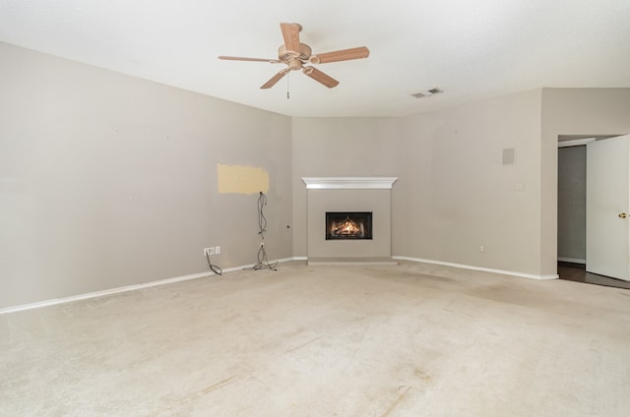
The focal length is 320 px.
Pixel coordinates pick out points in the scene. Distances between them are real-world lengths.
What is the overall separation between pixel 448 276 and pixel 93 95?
523cm

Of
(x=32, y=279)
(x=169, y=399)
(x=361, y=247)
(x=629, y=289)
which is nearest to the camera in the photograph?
(x=169, y=399)

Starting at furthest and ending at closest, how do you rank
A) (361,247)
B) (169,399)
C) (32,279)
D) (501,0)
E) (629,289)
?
1. (361,247)
2. (629,289)
3. (32,279)
4. (501,0)
5. (169,399)

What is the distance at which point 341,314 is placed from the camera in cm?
312

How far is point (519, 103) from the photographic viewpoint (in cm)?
464

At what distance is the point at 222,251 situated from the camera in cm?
500

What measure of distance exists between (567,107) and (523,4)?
2.74 meters

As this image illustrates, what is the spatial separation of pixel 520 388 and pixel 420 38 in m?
2.97

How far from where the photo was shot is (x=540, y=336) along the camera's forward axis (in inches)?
102

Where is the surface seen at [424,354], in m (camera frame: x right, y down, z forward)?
(0.80, 1.06, 2.29)

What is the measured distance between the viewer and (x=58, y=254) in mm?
3490

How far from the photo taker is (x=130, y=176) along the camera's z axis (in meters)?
4.02

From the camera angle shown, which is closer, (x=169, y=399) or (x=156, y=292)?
(x=169, y=399)

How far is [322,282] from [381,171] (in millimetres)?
2662

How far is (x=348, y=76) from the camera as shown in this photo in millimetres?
3982

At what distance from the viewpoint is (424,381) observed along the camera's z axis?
1965 millimetres

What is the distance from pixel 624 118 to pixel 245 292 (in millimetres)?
5659

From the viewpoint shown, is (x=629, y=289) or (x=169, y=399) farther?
(x=629, y=289)

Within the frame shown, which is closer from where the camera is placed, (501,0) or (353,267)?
(501,0)

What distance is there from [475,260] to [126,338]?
16.1 ft

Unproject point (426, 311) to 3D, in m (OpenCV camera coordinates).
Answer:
(1.13, 1.04, 3.18)

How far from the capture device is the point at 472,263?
518 cm

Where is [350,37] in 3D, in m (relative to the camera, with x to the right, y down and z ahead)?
(0.35, -1.64, 3.04)
